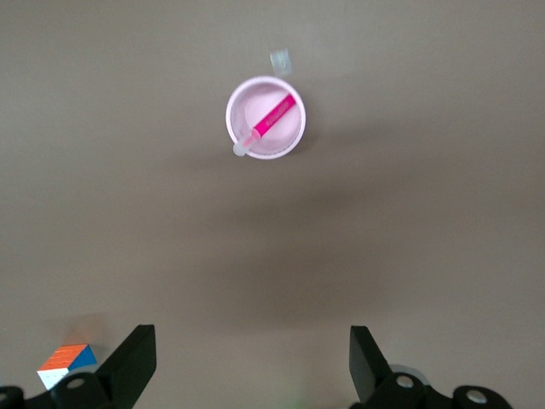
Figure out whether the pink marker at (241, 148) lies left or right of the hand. left
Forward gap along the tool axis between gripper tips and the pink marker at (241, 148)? 212 millimetres
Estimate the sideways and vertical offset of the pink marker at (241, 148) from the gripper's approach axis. left 27 millimetres and up 110 millimetres
